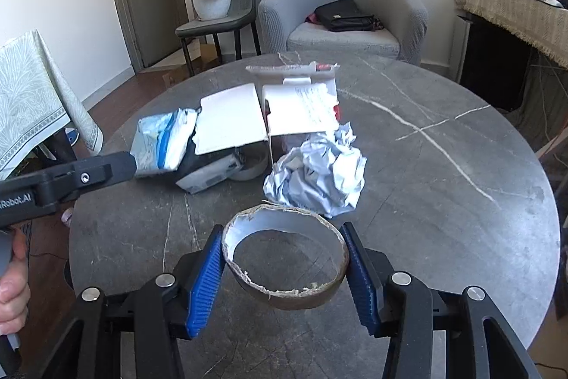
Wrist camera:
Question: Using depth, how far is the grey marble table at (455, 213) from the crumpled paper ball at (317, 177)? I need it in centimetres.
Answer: 11.0 centimetres

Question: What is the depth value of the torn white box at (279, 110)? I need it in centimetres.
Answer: 19.0 centimetres

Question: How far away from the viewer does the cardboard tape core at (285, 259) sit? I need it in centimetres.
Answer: 14.8 centimetres

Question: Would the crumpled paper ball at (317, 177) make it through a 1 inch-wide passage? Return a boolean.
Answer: false

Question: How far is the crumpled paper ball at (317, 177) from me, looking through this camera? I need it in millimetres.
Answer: 137 millimetres

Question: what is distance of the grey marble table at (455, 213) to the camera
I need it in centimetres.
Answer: 15.5 centimetres

